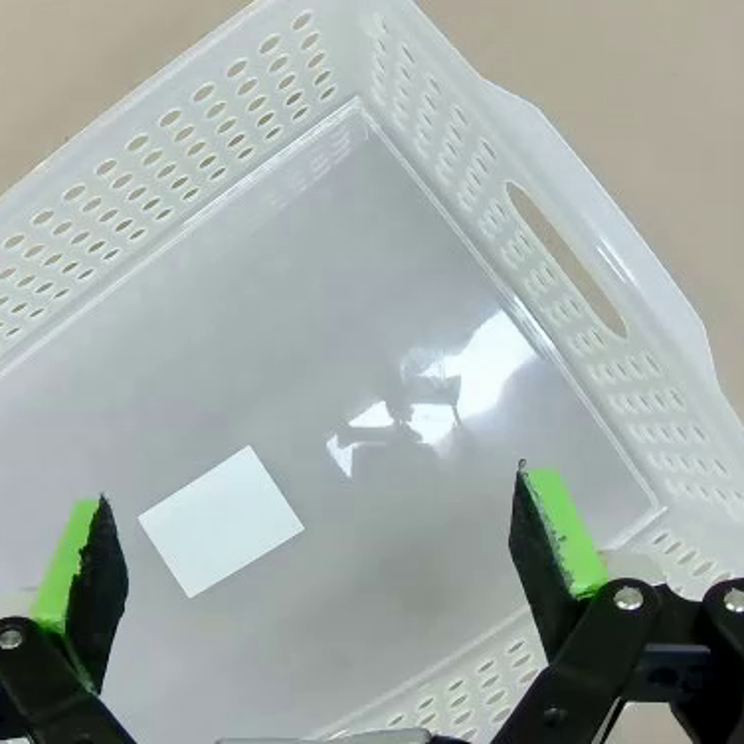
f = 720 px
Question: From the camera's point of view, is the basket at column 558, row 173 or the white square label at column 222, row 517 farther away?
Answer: The white square label

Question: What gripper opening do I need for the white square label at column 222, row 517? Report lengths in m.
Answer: Approx. 0.035 meters

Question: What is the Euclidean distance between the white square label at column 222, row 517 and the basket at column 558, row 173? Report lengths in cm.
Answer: Approx. 16.0 centimeters

